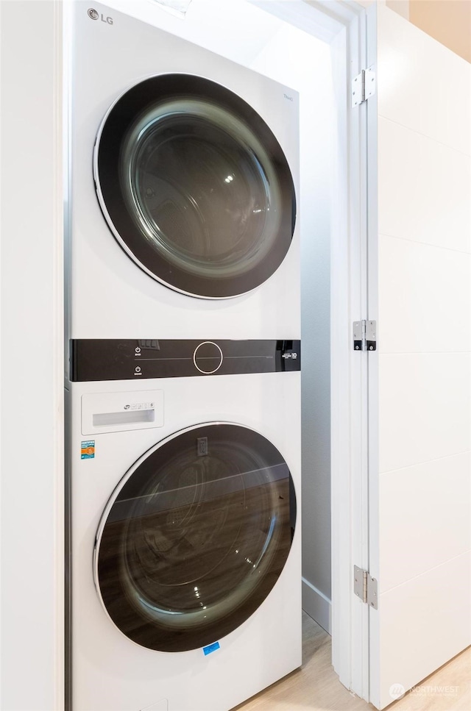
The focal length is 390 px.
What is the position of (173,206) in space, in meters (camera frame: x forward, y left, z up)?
(0.99, 0.16, 0.38)

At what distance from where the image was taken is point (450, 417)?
4.47 feet

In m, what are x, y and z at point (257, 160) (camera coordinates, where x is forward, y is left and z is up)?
(1.13, -0.07, 0.57)

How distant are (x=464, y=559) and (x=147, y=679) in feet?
3.71

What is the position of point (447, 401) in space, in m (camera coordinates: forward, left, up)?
(1.35, -0.73, -0.16)

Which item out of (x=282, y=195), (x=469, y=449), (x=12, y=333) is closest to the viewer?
(x=12, y=333)

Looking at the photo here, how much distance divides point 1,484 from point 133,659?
0.66 metres

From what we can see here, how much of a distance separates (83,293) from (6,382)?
0.33m

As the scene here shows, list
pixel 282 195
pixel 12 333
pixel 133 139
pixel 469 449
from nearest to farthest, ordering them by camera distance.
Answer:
pixel 12 333
pixel 133 139
pixel 282 195
pixel 469 449

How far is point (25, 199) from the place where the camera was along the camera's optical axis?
25.2 inches

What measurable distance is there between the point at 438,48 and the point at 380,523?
154cm

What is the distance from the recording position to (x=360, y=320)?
1.21 meters

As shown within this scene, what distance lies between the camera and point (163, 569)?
3.27 feet

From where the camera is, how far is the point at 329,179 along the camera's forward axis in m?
1.51

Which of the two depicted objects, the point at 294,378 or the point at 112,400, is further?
the point at 294,378

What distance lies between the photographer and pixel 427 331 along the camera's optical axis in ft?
4.21

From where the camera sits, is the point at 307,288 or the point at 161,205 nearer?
the point at 161,205

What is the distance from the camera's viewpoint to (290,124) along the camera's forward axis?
1.22 metres

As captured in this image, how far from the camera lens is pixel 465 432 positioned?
141cm

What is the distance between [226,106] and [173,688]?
157 cm

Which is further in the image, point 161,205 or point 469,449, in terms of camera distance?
point 469,449

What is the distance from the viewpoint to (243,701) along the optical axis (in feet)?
3.82

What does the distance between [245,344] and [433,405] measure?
27.3 inches
